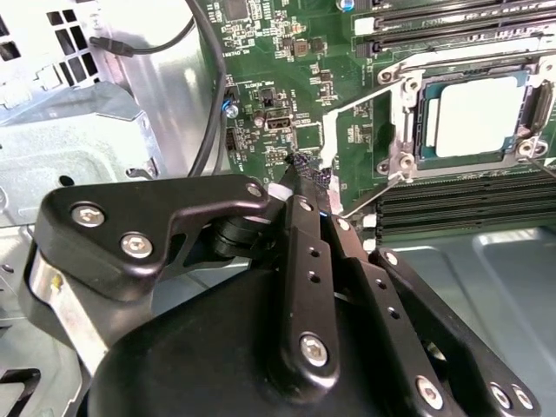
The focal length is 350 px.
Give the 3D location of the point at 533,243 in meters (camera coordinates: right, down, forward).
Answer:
(0.179, 0.026, 0.237)

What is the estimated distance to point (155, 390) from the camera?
0.052m

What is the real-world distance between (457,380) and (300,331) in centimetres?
4.7

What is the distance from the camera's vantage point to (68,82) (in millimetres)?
167

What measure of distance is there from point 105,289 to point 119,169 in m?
0.072

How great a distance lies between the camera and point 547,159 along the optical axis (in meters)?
0.212

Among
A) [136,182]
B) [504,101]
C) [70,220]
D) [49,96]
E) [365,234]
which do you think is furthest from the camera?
[365,234]

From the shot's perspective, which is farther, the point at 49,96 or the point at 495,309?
the point at 495,309

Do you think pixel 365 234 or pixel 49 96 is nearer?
pixel 49 96

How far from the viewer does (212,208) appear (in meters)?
0.096

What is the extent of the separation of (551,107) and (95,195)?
22.6cm

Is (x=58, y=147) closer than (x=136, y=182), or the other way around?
(x=136, y=182)

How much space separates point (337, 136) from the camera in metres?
0.207

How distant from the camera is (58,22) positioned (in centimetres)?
16.5

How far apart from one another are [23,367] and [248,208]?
0.434ft

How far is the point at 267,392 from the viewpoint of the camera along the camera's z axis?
0.197 feet

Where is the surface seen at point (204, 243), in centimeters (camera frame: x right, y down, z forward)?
(-2.2, 1.1, 10.7)

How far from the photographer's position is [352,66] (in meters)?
0.185

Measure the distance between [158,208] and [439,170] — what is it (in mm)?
187

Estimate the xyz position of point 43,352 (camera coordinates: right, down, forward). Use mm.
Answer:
(-106, 66, 154)

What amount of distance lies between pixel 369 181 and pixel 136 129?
0.496ft

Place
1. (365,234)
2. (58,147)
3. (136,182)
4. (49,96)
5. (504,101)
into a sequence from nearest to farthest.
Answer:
(136,182)
(58,147)
(49,96)
(504,101)
(365,234)

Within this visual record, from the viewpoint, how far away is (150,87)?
0.207 m
